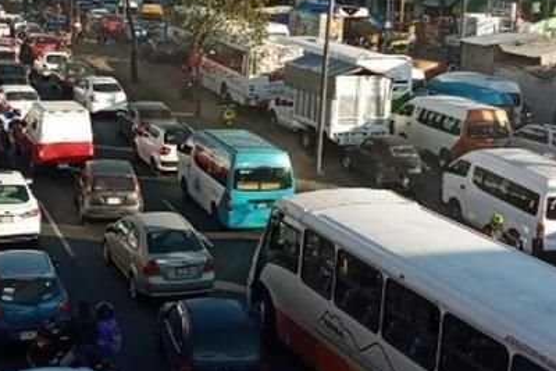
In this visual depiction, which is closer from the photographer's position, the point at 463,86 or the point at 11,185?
the point at 11,185

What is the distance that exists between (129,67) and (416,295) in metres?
39.5

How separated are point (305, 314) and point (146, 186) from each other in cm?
1284

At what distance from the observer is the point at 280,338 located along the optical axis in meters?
17.0

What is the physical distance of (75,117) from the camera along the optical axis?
2784cm

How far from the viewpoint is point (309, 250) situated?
1601 cm

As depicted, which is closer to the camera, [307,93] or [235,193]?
[235,193]

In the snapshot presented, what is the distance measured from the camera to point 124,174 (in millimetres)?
23902

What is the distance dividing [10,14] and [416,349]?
5775 centimetres

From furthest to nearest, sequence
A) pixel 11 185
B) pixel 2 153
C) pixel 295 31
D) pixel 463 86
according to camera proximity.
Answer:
pixel 295 31
pixel 463 86
pixel 2 153
pixel 11 185

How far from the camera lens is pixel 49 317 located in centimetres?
1566

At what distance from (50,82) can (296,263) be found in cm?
2979

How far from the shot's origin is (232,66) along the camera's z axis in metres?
41.5

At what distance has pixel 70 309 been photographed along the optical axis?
16.8 meters

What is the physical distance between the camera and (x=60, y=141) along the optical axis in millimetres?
27526

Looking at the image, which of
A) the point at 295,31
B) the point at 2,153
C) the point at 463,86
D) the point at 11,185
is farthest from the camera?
the point at 295,31

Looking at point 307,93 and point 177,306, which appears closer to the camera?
point 177,306

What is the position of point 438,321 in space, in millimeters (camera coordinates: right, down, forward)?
(1893, 1616, 12679)

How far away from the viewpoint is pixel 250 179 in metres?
23.6

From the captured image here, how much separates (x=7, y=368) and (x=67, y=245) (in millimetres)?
6782

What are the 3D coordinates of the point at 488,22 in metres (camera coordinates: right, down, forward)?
(10.59, -8.25, 53.71)

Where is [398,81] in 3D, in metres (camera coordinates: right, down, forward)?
(4.32, -3.79, 38.22)

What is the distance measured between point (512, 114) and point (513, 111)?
14 cm
